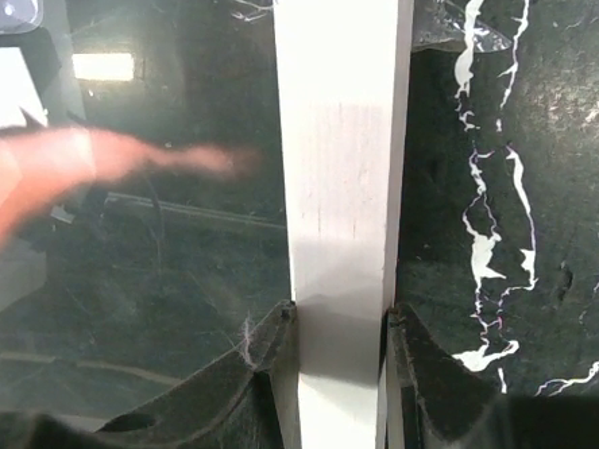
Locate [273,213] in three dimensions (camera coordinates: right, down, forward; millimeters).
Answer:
(-7, -3, 170)

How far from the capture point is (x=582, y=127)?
0.441 feet

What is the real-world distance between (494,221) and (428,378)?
75mm

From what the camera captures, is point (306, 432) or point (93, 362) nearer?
point (306, 432)

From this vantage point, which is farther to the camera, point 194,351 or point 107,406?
point 107,406

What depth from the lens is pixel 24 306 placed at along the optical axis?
0.211 metres

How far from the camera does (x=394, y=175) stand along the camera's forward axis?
126mm

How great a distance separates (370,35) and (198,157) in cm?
7.1

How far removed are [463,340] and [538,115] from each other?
0.075 m

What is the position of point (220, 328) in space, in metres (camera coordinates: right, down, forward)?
(-0.026, 0.035, 0.198)

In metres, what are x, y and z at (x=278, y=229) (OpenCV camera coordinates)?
(-0.005, 0.002, 0.173)

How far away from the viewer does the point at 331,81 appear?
0.381 ft

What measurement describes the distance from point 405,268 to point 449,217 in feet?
0.071

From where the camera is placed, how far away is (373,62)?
0.367 ft

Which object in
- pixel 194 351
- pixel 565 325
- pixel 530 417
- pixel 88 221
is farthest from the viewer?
pixel 194 351

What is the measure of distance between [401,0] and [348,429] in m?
0.112

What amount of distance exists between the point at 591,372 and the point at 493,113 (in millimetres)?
91

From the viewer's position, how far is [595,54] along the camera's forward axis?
0.126 metres

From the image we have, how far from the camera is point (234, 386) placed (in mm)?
91

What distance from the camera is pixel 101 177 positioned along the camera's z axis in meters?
0.175

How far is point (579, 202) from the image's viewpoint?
14.4 centimetres

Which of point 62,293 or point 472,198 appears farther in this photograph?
point 62,293

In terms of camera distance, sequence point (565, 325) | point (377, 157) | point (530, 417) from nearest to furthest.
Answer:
1. point (530, 417)
2. point (377, 157)
3. point (565, 325)
